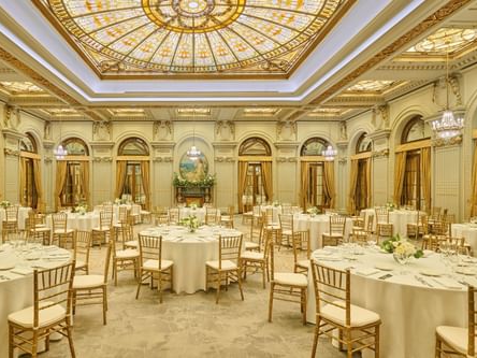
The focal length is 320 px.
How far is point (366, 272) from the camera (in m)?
3.246
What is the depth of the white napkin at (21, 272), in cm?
322.5
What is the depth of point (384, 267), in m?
3.391
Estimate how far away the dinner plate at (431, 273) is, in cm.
314.1
